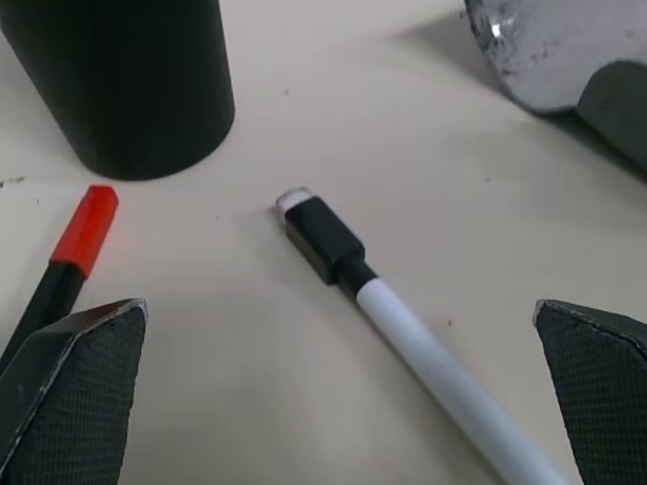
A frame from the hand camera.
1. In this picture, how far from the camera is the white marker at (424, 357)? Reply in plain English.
Relative to the camera, the white marker at (424, 357) sits at a depth of 136 mm.
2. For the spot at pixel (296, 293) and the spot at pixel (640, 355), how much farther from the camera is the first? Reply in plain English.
The extra depth of the spot at pixel (296, 293) over the spot at pixel (640, 355) is 84 mm.
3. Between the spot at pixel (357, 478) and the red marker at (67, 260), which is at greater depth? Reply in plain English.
Comparing how far the spot at pixel (357, 478) and the red marker at (67, 260) are from the camera, the farther is the red marker at (67, 260).
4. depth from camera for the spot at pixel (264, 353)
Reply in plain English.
From the lens, the spot at pixel (264, 353) is about 145 mm away.
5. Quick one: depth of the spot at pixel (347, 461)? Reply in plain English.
Looking through the camera, the spot at pixel (347, 461) is about 126 mm away.
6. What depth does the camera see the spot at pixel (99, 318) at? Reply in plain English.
The spot at pixel (99, 318) has a depth from the camera of 83 mm.
